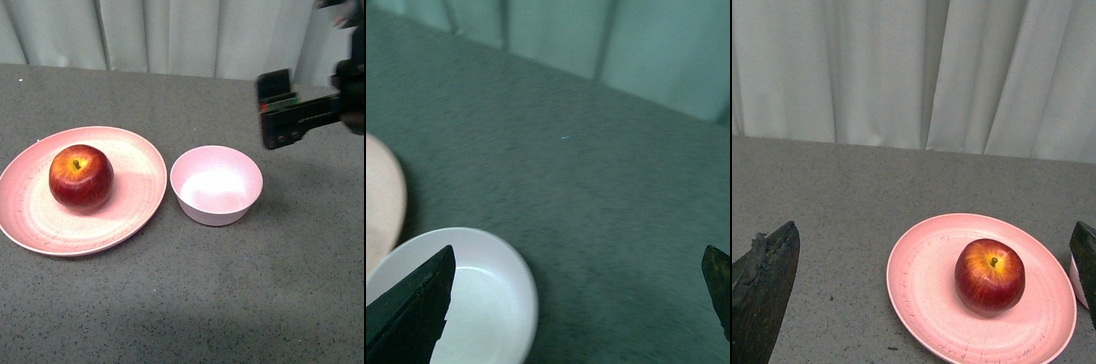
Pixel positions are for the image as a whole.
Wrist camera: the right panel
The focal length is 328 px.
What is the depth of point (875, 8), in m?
0.568
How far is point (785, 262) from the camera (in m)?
0.086
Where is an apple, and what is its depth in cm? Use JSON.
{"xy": [990, 277], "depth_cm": 34.4}
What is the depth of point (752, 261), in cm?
7.7
